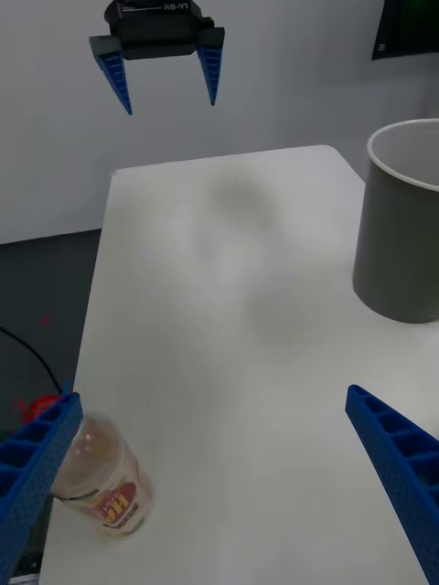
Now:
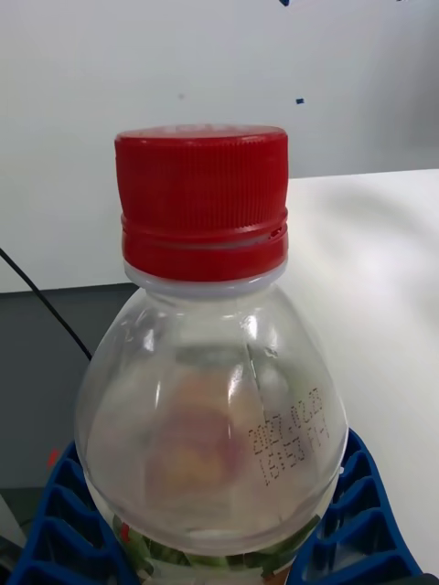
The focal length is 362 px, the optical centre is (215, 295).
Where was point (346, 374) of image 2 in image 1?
[188, 365]
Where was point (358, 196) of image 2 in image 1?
[239, 186]
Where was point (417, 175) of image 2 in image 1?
[294, 156]
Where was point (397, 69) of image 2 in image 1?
[302, 9]
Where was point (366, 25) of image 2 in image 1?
out of view
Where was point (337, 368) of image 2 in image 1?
[184, 361]
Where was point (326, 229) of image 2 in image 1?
[205, 230]
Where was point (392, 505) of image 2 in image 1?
[192, 440]
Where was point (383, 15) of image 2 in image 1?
out of view
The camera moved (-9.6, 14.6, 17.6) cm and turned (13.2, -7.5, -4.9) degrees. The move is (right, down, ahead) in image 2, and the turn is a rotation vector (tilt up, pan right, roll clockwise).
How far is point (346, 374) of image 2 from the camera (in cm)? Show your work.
Same point in image 1: (188, 365)
Lens distortion: small
Corrected for the turn = (188, 365) rotated by (-13.2, 7.5, 4.9) degrees = (225, 456)
Shift in x = 225 - 346 = -121 px
Pixels from centre = 225 - 215 = 10 px
Depth = (focal length * move right - pixels from centre * move ahead) / shift = (362 * (-9.6) - 10 * 17.6) / (-121) = (-3475.2 - 176) / (-121) = -3651.2 / (-121) = 30.2 cm
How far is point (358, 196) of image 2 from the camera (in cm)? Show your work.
Same point in image 1: (239, 186)
Lens distortion: small
Corrected for the turn = (239, 186) rotated by (-13.2, 7.5, 4.9) degrees = (291, 276)
Shift in y = 276 - 196 = 80 px
Pixels from centre = 276 - 295 = -19 px
Depth = (focal length * move down - pixels from centre * move ahead) / shift = (362 * 14.6 - (-19) * 17.6) / 80 = (5285.2 - (-334.4)) / 80 = 5619.6 / 80 = 70.2 cm
